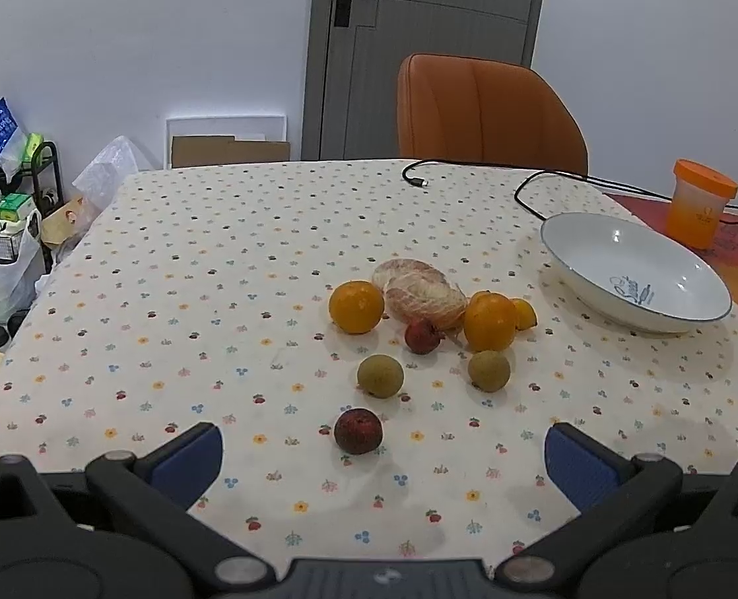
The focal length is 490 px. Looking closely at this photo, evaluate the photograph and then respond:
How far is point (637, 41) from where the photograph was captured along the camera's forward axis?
1.15 metres

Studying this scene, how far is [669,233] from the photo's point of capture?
61.6 cm

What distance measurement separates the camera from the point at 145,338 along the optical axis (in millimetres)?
324

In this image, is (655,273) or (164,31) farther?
(164,31)

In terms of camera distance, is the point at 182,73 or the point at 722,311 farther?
the point at 182,73

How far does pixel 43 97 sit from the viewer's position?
145.8 cm

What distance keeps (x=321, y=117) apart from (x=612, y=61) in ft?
3.45

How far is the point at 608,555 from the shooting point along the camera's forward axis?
57mm

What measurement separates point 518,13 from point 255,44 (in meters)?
1.01

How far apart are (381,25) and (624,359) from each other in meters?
1.64

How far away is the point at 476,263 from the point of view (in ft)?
1.49

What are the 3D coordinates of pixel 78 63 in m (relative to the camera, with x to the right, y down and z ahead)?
(-1.074, -0.875, 1.434)

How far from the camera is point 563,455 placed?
0.406 feet

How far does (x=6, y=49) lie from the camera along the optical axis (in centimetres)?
131.1

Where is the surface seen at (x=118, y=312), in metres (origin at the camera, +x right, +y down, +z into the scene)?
(-0.193, 0.009, 0.346)

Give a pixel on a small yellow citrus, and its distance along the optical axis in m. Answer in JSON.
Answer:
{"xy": [524, 314], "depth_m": 0.366}

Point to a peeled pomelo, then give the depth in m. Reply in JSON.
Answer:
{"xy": [422, 293], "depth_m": 0.363}

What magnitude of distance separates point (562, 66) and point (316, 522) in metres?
1.78

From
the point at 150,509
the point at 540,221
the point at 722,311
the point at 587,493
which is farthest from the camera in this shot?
the point at 540,221
